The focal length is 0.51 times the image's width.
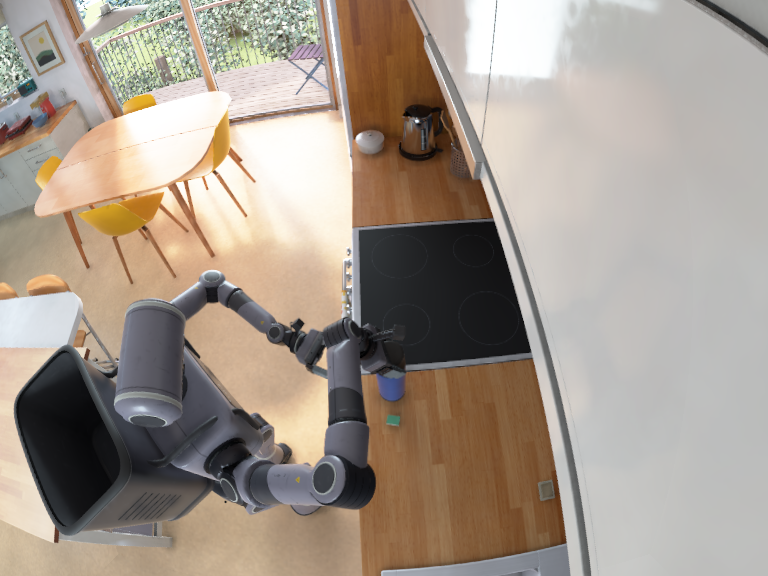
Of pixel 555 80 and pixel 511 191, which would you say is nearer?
pixel 555 80

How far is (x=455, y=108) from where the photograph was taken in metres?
0.659

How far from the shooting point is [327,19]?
2726 millimetres

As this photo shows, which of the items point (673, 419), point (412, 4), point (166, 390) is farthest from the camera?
point (412, 4)

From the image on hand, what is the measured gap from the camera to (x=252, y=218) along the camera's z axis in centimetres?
285.5

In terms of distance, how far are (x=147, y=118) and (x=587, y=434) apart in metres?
3.464

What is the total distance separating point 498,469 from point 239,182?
9.819 ft

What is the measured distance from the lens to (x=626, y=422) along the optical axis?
8.47 inches

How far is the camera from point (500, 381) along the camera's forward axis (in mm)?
1121

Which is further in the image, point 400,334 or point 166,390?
point 400,334

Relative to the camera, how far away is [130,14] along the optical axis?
1.414 m

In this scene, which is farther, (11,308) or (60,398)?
(11,308)

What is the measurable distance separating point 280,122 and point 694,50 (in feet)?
13.160

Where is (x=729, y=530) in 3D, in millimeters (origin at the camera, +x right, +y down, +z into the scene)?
(160, 113, 106)

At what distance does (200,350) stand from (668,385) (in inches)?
97.16

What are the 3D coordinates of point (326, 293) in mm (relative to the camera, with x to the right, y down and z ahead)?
(-358, 34, 2432)

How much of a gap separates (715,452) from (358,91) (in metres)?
1.786

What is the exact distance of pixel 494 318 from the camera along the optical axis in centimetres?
123.6

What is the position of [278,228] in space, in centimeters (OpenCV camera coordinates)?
(-76.9, -43.3, 277.5)

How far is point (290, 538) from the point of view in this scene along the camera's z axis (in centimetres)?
163.0

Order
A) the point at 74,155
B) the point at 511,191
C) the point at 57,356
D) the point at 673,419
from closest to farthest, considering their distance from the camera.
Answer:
the point at 673,419 → the point at 511,191 → the point at 57,356 → the point at 74,155

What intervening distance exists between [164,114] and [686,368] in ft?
11.142

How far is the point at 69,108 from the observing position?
2.795 meters
